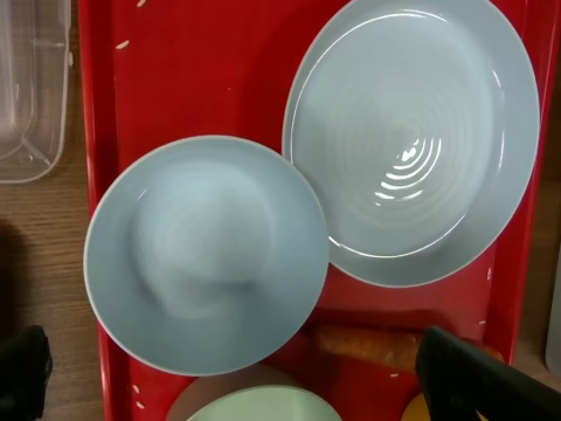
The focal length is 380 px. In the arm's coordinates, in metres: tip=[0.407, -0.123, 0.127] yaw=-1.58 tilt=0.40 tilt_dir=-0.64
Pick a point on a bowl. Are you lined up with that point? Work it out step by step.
Bowl: pixel (206, 257)
Going straight down, the gripper lands at: (180, 238)
Offset right in the image ≈ 0.015 m
Offset up in the image ≈ -0.013 m
Image right, in the arm's axes = (cos(yaw), sin(yaw)) = (cos(-1.58), sin(-1.58)) = (-0.009, -1.000)
Image up, in the arm's axes = (-sin(yaw), cos(yaw)) = (1.000, -0.009)
Move = offset right · image right + offset up · image up = 0.015 · (-0.009, -1.000) + (-0.013) · (1.000, -0.009) = (-0.013, -0.015) m
New position = tip + move = (0.407, -0.123) + (-0.013, -0.015) = (0.394, -0.138) m
Distance to move = √((-0.013)² + (-0.015)²) = 0.01985 m
Lined up (within 0.02 m)? 0.01985 < 0.02, so yes
